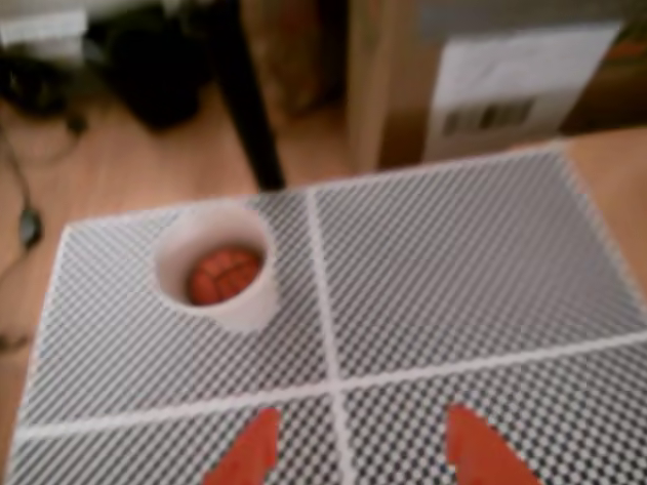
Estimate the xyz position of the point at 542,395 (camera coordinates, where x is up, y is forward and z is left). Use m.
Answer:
(-0.124, 0.287, -0.177)

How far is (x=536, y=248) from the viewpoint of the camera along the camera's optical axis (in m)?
0.350

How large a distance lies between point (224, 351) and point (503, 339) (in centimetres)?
24.7

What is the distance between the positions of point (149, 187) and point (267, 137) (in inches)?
36.97

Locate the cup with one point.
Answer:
[217, 266]

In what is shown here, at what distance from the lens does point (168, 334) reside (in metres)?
0.330

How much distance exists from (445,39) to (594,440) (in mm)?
440

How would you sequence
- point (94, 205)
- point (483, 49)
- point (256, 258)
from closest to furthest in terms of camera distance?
point (256, 258), point (483, 49), point (94, 205)

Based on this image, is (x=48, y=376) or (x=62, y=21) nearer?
(x=48, y=376)

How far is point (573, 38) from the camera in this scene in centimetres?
45.9

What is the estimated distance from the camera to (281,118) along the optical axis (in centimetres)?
125.6

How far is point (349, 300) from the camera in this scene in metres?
0.333

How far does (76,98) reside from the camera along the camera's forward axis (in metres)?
1.342

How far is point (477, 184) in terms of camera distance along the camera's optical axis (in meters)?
0.386

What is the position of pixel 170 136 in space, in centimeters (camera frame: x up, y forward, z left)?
(36.6, 124.3, 53.0)

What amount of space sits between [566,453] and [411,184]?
27.1 centimetres

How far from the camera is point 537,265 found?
1.122 feet

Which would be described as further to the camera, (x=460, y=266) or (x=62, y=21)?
(x=62, y=21)
